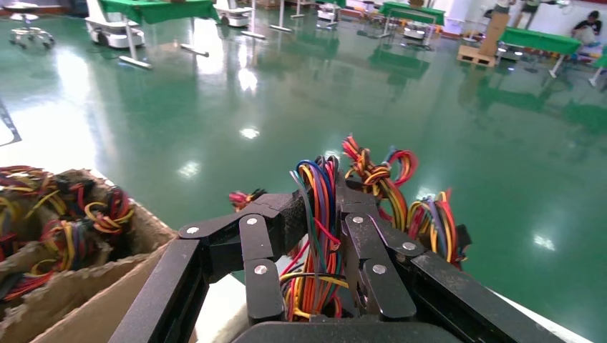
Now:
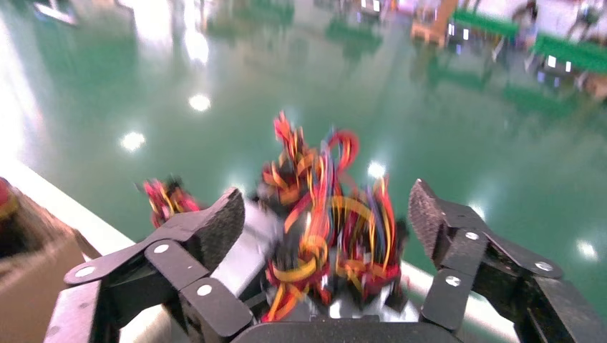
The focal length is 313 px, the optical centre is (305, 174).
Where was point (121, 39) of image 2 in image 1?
[184, 78]
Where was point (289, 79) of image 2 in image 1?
[335, 107]
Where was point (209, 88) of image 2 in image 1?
[259, 118]
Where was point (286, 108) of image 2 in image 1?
[333, 134]
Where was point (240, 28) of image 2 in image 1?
[287, 62]
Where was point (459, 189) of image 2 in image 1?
[519, 214]
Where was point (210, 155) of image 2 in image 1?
[262, 180]
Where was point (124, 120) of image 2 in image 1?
[185, 148]
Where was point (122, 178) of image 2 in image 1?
[184, 201]
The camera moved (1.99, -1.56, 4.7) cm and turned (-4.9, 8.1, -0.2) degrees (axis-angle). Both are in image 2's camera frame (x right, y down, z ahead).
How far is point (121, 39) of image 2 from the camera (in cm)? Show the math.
In image 1: (184, 78)
Lens distortion: small
With the camera's turn undone = (184, 78) rotated by (4.9, -8.1, 0.2) degrees = (125, 39)
Shift in x = 125 - 121 = 4 px, too small to triangulate
Depth by eye ≈ 275.2 cm
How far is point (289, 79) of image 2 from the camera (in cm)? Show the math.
In image 1: (335, 107)
Lens distortion: small
With the camera's turn undone = (335, 107) rotated by (4.9, -8.1, 0.2) degrees = (291, 79)
Shift in x = 291 - 289 = 2 px, too small to triangulate
Depth by eye ≈ 281.5 cm
